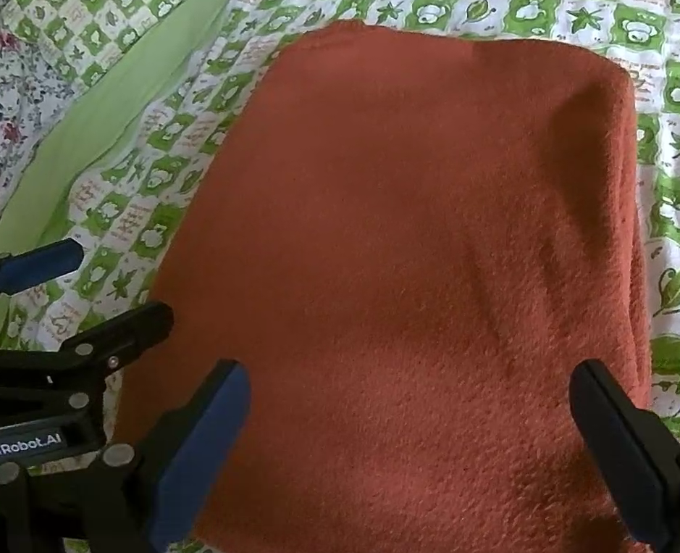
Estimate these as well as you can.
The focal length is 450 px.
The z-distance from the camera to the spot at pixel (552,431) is 13 cm.
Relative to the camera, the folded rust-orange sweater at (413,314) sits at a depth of 17 cm.
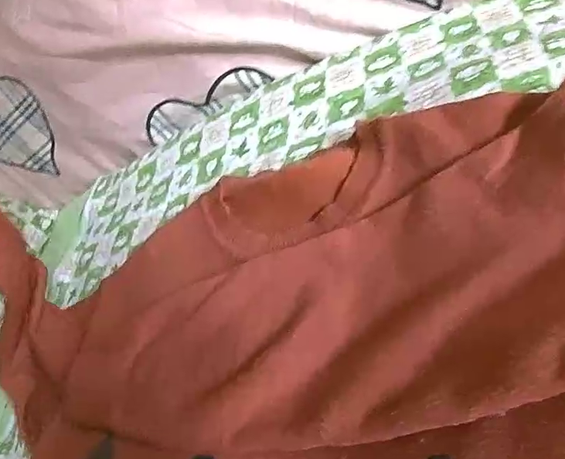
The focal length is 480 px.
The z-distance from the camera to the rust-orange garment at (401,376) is 20 cm.
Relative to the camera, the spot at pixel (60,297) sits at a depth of 56 cm.
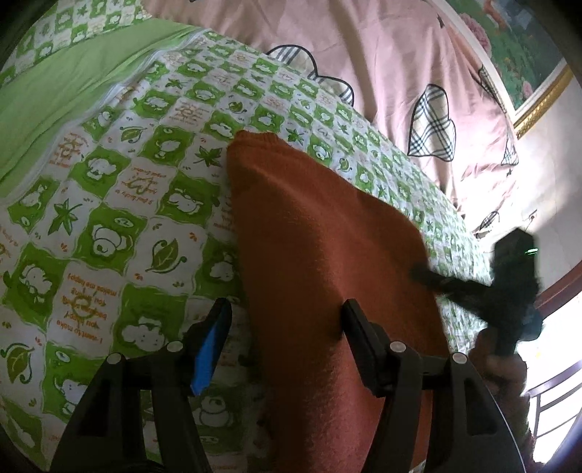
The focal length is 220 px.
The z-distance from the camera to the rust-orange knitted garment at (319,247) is 13 cm.
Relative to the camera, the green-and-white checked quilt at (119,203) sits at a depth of 12 cm.
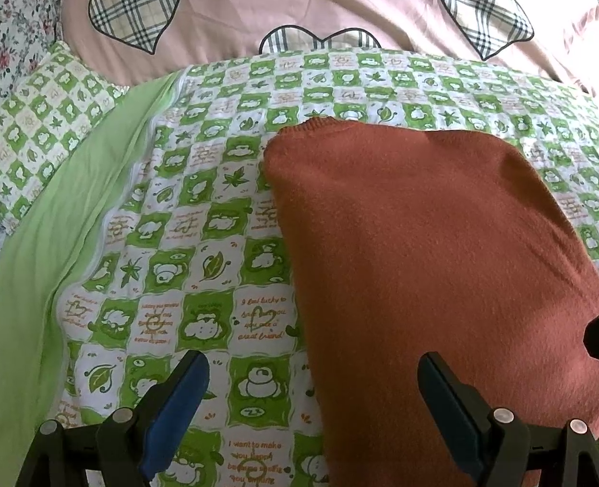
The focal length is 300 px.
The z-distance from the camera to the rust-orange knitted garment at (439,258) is 16 cm.
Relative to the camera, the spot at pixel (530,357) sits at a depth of 12 cm.
